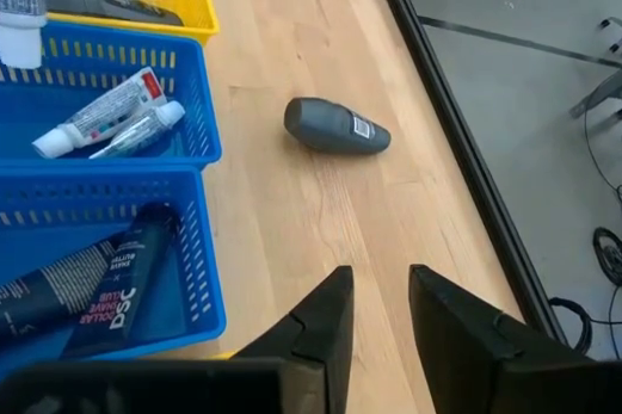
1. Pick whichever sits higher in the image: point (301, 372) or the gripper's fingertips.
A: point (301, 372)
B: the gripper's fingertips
B
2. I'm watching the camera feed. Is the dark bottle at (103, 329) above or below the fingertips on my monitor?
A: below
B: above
A
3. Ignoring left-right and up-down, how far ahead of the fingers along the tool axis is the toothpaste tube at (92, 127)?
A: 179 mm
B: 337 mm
A
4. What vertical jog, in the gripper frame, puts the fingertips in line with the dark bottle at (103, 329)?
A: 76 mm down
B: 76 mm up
A
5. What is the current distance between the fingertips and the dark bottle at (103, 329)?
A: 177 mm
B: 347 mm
A
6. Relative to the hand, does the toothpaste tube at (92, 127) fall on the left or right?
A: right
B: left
B
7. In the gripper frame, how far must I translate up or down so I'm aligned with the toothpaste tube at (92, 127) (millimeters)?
18 mm up
